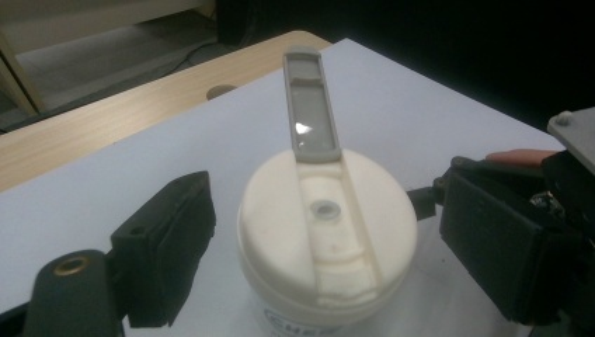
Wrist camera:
nearer the camera, the spot at pixel x=44, y=200 or the lid seen at x=326, y=238: lid seen at x=326, y=238
nearer the camera, the spot at pixel x=441, y=288 or the spot at pixel x=573, y=215: spot at pixel x=573, y=215
nearer the camera, the spot at pixel x=180, y=252 or the spot at pixel x=576, y=214: spot at pixel x=180, y=252
nearer the camera, the spot at pixel x=131, y=72 or the spot at pixel x=163, y=208: spot at pixel x=163, y=208
